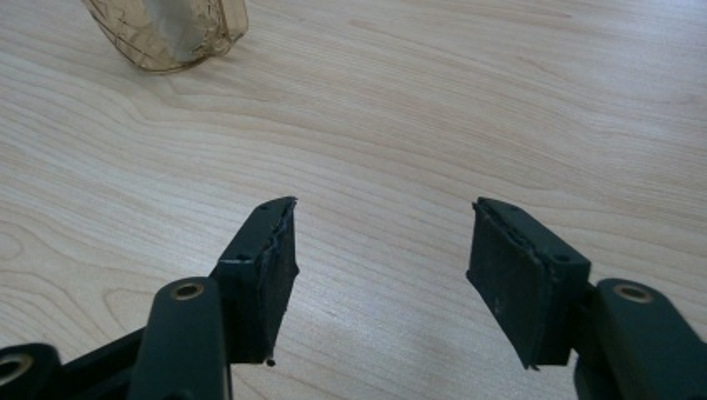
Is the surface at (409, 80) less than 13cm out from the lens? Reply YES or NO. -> NO.
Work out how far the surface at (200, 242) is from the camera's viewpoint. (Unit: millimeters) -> 170mm.
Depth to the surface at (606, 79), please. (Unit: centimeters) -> 21.4cm.
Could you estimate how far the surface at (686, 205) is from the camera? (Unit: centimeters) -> 16.8cm.
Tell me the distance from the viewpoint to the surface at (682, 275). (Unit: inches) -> 5.9in.
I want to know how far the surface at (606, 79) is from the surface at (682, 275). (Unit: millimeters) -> 122mm.
